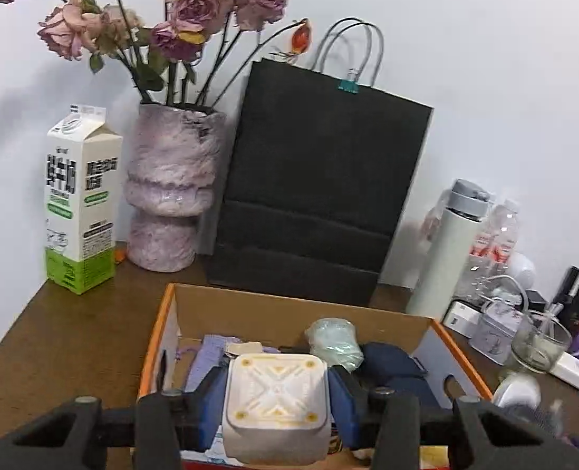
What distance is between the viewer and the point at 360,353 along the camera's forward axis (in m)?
0.41

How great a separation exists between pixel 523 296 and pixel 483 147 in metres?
0.33

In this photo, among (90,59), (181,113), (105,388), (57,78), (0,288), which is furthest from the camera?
(0,288)

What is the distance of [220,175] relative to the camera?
0.61 m

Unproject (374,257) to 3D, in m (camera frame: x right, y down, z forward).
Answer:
(0.126, 0.032, 0.577)

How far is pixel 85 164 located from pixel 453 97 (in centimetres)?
57.1

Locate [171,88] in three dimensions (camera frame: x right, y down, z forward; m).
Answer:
(-0.144, -0.185, 0.453)

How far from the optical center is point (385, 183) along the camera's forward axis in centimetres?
53.8

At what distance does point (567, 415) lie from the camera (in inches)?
17.10

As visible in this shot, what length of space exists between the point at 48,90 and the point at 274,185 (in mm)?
416

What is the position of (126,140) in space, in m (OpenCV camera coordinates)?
(-0.256, -0.154, 0.576)

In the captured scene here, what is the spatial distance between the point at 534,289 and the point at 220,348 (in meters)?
0.74

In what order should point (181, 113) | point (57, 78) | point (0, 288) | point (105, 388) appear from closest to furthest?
point (105, 388) → point (181, 113) → point (57, 78) → point (0, 288)

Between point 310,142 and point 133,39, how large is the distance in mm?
267

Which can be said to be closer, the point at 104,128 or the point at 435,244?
the point at 104,128

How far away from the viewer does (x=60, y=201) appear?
409 millimetres

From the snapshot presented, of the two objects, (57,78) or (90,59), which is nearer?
(90,59)

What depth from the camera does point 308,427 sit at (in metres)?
0.12

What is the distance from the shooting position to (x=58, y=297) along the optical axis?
429mm

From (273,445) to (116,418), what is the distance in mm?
60

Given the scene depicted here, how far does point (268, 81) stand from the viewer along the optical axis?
0.49 m

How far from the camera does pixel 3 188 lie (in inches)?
22.75

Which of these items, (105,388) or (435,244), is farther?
(435,244)
